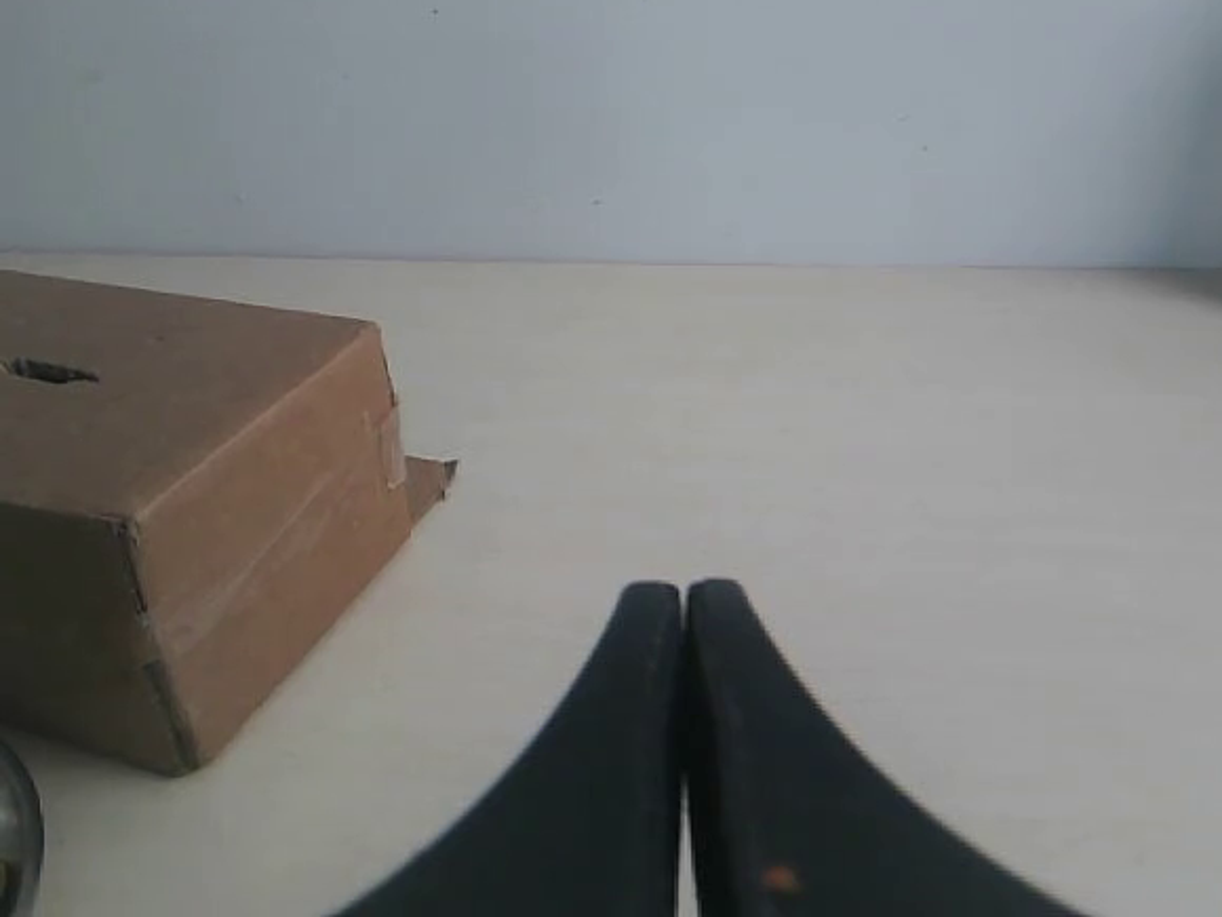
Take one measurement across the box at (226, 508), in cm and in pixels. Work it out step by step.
Actual size ≈ 16.0 cm
Edges: (226, 302), (226, 745)
Size in pixels = 745 − 302 = 443 px
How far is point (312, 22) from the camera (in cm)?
62.2
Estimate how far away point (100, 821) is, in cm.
32.9
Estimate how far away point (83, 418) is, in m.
0.334
